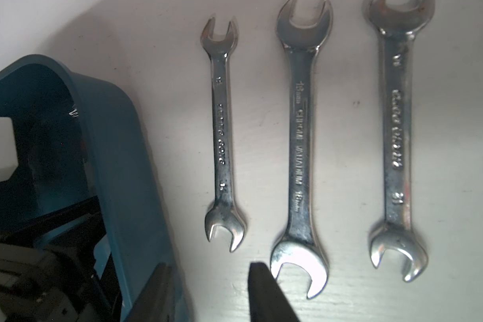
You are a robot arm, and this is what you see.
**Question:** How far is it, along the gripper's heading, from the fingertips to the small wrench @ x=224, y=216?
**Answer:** 7.7 centimetres ahead.

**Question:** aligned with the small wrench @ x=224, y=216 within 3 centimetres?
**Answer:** Nope.

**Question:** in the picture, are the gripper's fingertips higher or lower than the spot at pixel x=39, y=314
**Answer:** In the picture, the gripper's fingertips appear higher than the spot at pixel x=39, y=314.

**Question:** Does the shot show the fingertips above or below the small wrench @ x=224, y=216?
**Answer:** In the shot, the fingertips are below the small wrench @ x=224, y=216.

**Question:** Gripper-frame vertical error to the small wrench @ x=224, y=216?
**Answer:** Go 4.8 centimetres down.

